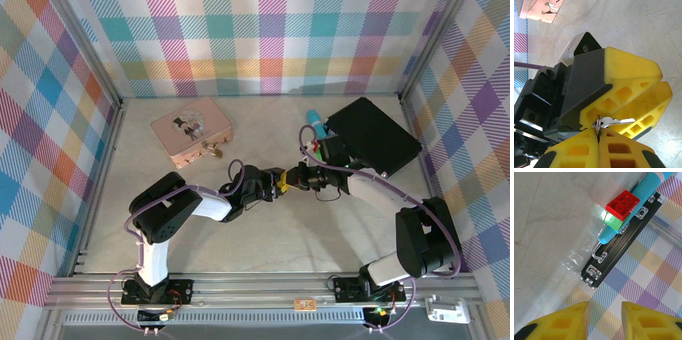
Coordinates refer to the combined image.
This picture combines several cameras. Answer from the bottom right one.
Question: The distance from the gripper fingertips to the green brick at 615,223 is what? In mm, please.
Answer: 176 mm.

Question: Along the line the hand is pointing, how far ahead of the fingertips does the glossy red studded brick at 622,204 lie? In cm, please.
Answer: 17.4 cm.

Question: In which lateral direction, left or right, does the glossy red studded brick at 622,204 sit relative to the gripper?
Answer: Right.

